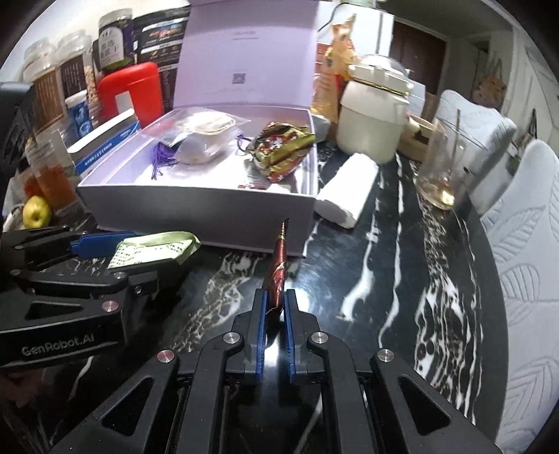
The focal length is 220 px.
Input: For this image, is the camera closer to the open lilac box seen at <195, 206> or not, when compared with the slim dark red packet seen at <278, 262>?
Options: No | Yes
Output: No
Input: What's the camera's distance to the green sachet seen at <153, 246>?
Options: 51.2 cm | 13.2 cm | 26.0 cm | 100.9 cm
Output: 13.2 cm
Input: Figure out whether the point at <152, 216> or the point at <364, 157> is nearer the camera.
Options: the point at <152, 216> | the point at <364, 157>
Output: the point at <152, 216>
Input: So which is further, the point at <336, 363> or the point at <155, 115>?
Options: the point at <336, 363> | the point at <155, 115>
Output: the point at <155, 115>
Input: Measure how far the point at <222, 146> and the slim dark red packet seen at <278, 262> are from each other.
Options: 18.7 cm | 9.4 cm | 4.8 cm
Output: 18.7 cm
